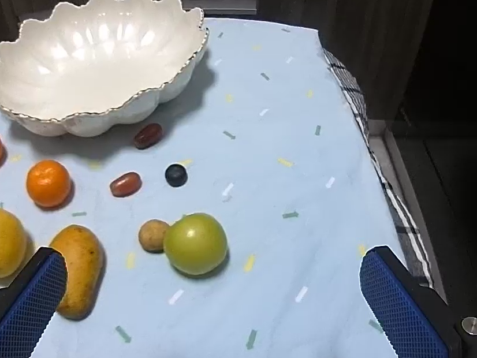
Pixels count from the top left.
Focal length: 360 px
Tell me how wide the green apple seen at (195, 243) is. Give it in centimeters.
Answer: 4.7 centimeters
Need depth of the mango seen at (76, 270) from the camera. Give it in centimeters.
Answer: 24.2 centimeters
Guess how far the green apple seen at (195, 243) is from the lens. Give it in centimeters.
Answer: 24.8 centimeters
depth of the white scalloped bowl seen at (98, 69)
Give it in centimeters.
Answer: 46.5 centimeters
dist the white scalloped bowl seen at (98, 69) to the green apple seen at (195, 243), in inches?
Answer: 12.4 inches
